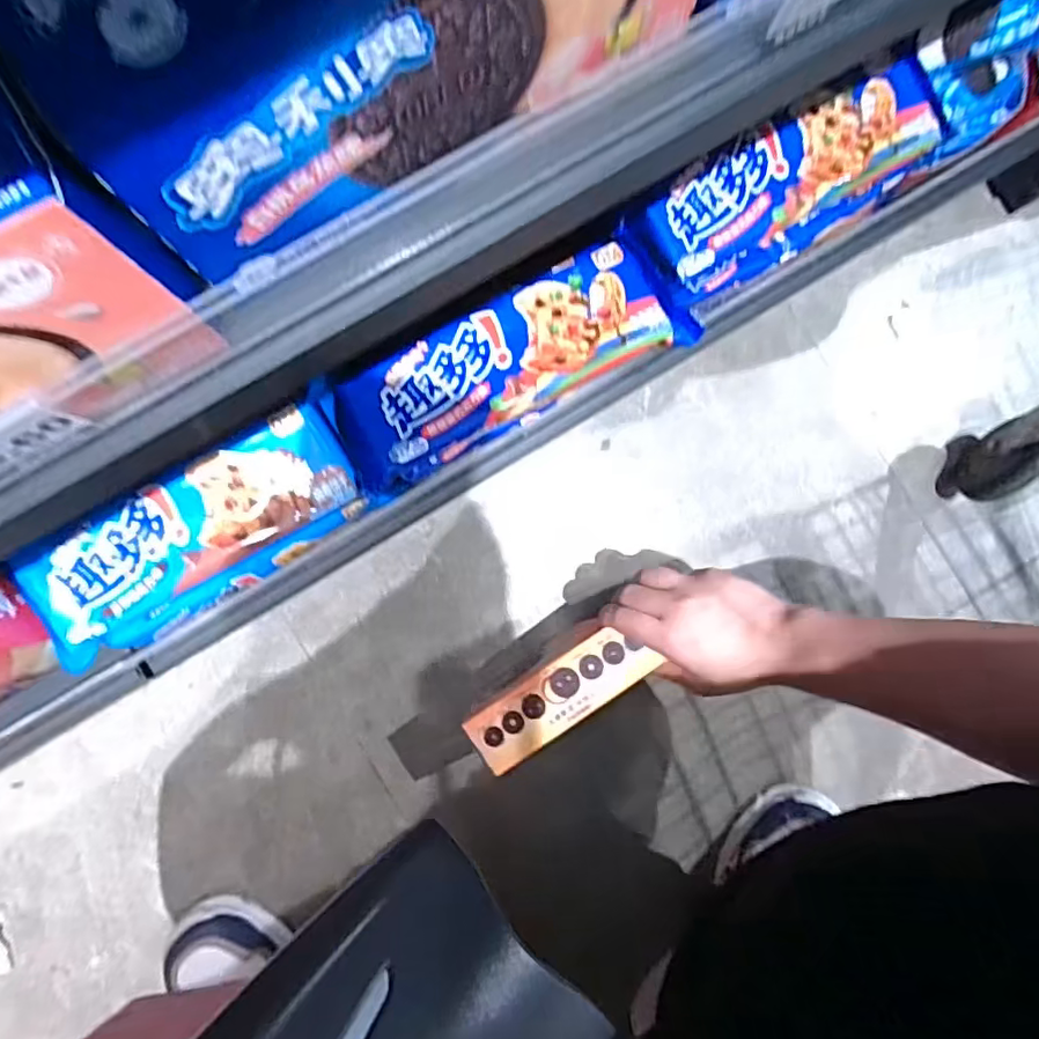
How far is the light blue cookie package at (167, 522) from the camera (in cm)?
41.3
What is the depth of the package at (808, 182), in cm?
43.8
